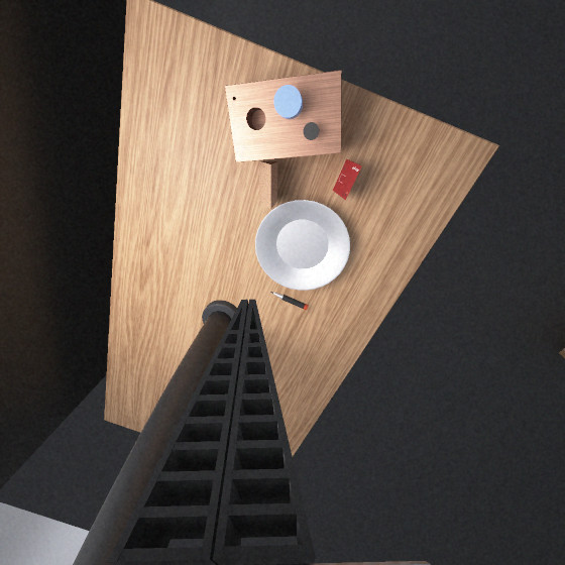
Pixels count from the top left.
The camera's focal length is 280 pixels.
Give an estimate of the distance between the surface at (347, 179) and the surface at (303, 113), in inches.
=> ~5 inches.
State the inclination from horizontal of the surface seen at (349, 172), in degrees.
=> ~67 degrees.
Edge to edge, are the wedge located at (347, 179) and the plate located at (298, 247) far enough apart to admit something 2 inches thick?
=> No.
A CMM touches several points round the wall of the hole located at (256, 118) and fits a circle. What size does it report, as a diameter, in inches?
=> ~1 inch.
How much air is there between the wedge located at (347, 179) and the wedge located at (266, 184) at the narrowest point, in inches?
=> ~4 inches.
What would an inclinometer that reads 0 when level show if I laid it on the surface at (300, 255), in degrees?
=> ~0 degrees.
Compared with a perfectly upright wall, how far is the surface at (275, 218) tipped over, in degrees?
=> ~61 degrees.
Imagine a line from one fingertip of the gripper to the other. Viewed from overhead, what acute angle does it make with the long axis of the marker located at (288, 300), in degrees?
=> ~25 degrees.
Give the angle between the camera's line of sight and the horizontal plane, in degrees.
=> ~62 degrees.
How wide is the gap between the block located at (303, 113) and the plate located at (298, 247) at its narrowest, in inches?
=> ~3 inches.
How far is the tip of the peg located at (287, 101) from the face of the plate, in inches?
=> ~1 inch.
